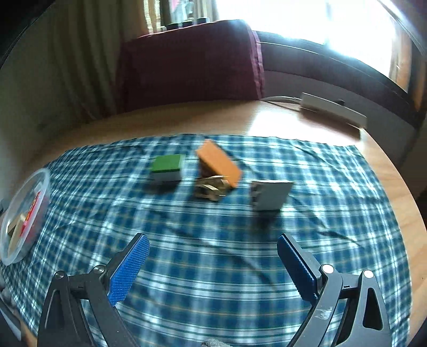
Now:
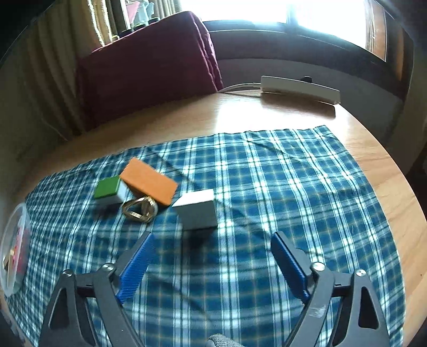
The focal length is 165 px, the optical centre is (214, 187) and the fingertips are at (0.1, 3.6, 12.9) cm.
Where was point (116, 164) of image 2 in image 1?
[169, 145]
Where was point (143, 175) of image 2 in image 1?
[218, 157]
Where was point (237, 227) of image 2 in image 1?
[297, 212]
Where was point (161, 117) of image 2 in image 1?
[208, 112]
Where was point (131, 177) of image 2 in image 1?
[207, 156]
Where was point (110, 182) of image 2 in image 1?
[174, 159]
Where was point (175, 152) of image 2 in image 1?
[233, 145]
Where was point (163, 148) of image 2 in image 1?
[220, 139]
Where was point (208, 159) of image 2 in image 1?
[266, 155]
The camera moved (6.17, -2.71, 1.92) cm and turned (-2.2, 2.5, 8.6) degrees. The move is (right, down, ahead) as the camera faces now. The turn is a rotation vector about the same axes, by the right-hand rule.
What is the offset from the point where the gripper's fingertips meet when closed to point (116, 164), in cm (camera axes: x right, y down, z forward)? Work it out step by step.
In image 1: (169, 145)
Lens distortion: too large to triangulate
Depth ~ 22.0 cm
Right of the camera ~ -15.2 cm
Down from the camera ~ -3.5 cm
From the fingertips = (right, down, depth) - fingertips = (-15.2, -3.5, 22.0) - (0.1, 3.6, 12.9) = (-15.3, -7.1, 9.1) cm
Between the fingers? no
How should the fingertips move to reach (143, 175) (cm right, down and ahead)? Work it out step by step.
In image 1: (218, 157)
Lens distortion: small
Without the rotation = (218, 157) rotated by (2.2, -2.5, -8.6) degrees = (206, 151)
Shift in x = 206 - 143 = 63 px
Pixels from centre = 206 - 214 = -8 px
Depth = (focal length * move right - pixels from centre * move ahead) / shift = (165 * 6.17 - (-8) * 1.92) / 63 = (1018.05 - (-15.36)) / 63 = 1033.41 / 63 = 16.4 cm
Right of the camera ~ -7.7 cm
Down from the camera ~ -1.3 cm
From the fingertips = (right, down, depth) - fingertips = (-7.7, -1.3, 16.4) - (0.1, 3.6, 12.9) = (-7.8, -4.9, 3.5) cm
Between the fingers? no
